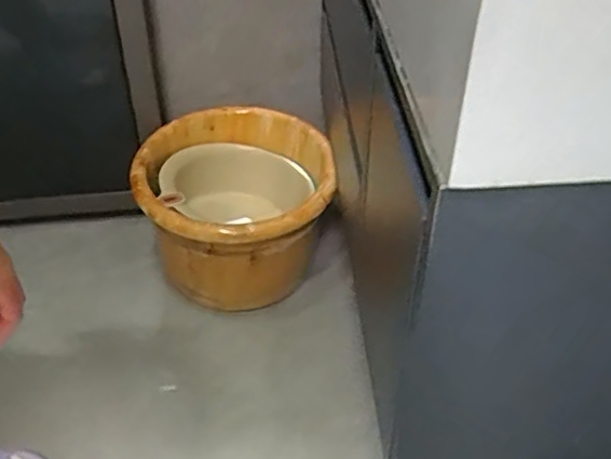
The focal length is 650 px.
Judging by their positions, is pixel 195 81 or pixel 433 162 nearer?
pixel 433 162

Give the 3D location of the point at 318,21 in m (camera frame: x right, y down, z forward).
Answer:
(0.022, -0.389, 1.205)

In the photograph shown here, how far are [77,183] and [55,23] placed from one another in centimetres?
45.3

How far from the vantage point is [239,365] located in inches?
45.73

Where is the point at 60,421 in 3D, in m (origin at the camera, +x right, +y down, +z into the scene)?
(-0.411, 0.321, 1.062)

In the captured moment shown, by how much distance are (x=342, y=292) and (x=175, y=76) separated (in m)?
0.58

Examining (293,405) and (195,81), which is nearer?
(293,405)

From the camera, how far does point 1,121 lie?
1.79m

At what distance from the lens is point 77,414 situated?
1.08 meters

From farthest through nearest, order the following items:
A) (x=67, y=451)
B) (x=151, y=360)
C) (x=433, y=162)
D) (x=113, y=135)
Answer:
(x=113, y=135)
(x=151, y=360)
(x=67, y=451)
(x=433, y=162)

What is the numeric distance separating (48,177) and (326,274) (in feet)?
3.25

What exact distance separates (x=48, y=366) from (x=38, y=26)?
1030 millimetres

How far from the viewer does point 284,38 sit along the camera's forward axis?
1.25m

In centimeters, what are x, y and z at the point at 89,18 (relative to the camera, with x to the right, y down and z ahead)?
(-58.4, -56.7, 167.3)

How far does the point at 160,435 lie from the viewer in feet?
3.48

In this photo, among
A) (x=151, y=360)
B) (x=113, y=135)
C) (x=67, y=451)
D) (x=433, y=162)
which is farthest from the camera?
(x=113, y=135)

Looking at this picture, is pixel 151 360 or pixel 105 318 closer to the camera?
pixel 151 360

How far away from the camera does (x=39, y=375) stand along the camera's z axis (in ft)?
3.66

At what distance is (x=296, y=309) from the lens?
1246mm

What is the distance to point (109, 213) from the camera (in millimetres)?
1430

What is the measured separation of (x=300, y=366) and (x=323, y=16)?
2.086 feet

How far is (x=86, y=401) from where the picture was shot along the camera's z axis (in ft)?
3.59

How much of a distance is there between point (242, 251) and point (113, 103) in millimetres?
880
